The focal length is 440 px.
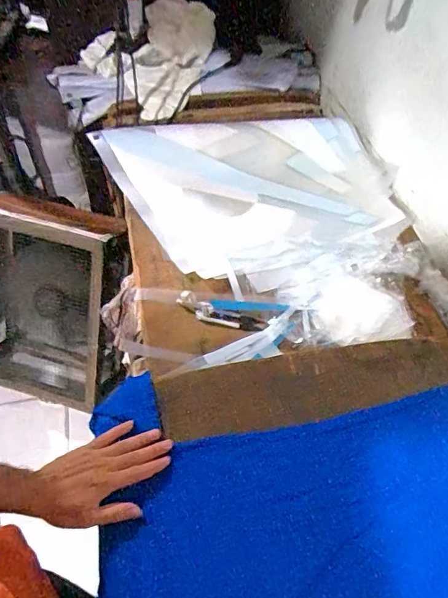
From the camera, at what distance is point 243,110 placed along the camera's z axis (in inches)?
51.47

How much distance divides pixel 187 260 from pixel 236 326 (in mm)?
190

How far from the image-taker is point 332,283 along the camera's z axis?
0.851 m

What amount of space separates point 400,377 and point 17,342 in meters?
1.359

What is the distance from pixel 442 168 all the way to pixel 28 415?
1.404 meters

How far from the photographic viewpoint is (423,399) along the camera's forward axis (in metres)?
0.683

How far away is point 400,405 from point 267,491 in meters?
0.251

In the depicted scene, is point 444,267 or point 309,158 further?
point 309,158

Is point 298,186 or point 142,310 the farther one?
point 298,186

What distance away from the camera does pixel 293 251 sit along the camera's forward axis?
89.1 cm

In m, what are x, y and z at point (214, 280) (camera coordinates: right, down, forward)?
(-0.019, -0.035, 0.847)

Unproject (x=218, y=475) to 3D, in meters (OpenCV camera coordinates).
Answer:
(-0.008, 0.240, 0.591)

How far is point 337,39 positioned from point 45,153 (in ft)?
4.455

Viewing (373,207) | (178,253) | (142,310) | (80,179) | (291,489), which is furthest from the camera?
(80,179)

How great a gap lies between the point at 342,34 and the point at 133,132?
0.618 m

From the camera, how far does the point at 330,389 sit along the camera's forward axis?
0.696m

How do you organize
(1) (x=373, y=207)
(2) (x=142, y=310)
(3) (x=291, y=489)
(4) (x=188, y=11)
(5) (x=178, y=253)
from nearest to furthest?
(3) (x=291, y=489)
(2) (x=142, y=310)
(5) (x=178, y=253)
(1) (x=373, y=207)
(4) (x=188, y=11)

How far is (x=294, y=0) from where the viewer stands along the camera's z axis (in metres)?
1.259

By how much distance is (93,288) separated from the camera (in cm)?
131.8

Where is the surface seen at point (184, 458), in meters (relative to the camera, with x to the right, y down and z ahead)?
(-0.054, 0.219, 0.594)

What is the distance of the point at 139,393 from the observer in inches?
26.19

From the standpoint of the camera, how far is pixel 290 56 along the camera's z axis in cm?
132.1

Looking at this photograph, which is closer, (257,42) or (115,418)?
(115,418)
